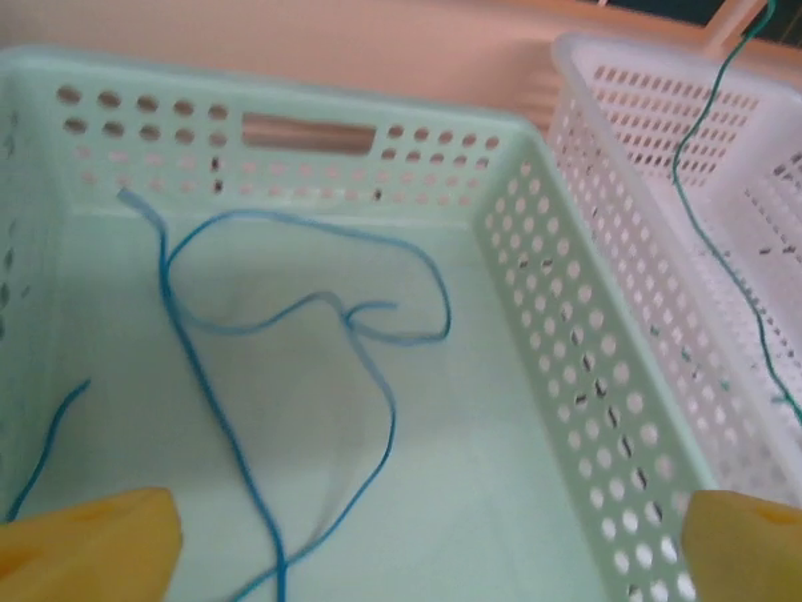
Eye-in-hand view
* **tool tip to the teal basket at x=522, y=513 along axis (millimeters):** 121
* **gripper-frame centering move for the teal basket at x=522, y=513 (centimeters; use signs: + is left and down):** (-4.7, 12.7)
